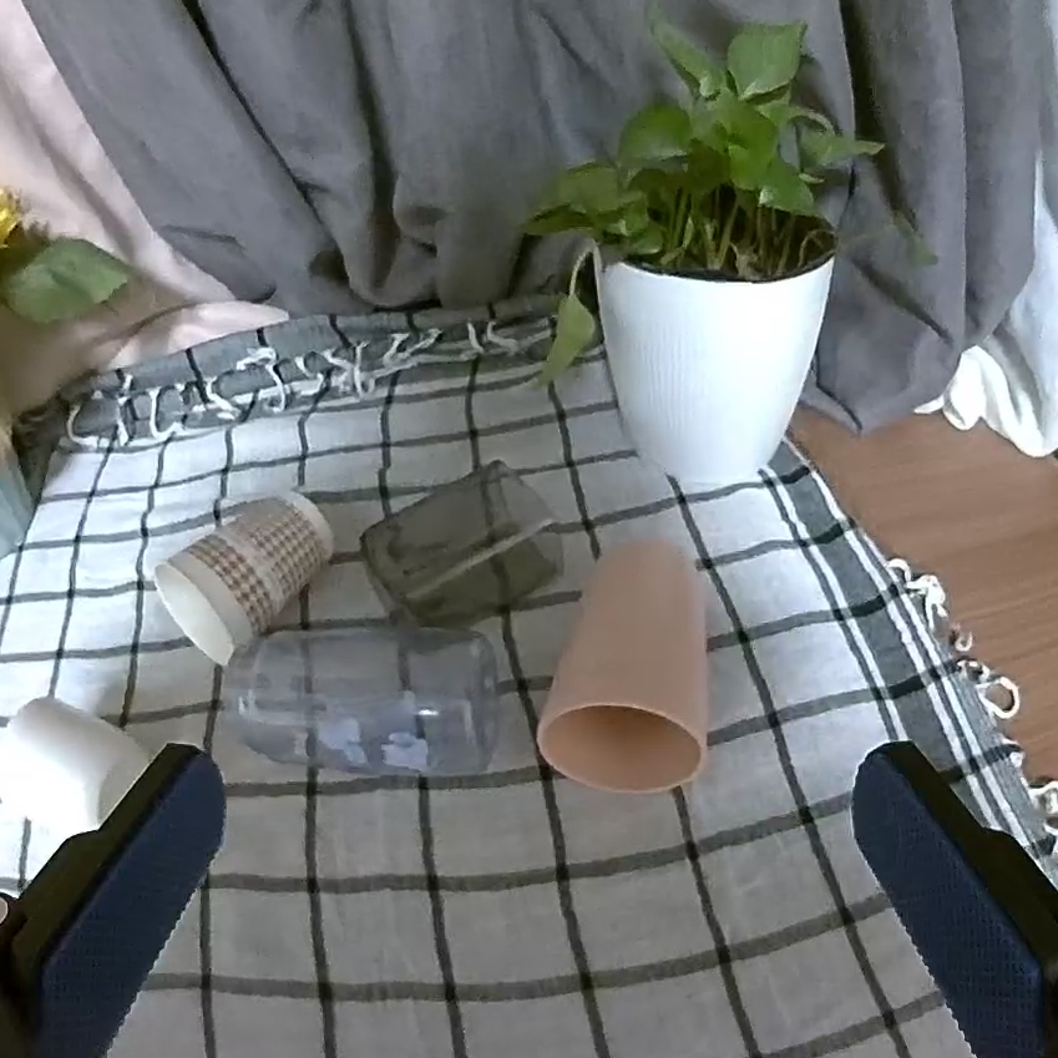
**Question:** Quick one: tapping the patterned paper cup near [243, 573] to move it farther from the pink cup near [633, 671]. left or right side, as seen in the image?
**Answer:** Right.

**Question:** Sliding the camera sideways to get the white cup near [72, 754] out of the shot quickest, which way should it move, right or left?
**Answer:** Right.

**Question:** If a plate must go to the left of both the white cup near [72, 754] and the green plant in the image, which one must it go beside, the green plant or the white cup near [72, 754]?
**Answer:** The white cup.

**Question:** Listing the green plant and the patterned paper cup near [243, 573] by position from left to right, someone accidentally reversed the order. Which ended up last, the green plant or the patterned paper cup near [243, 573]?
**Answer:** The patterned paper cup.

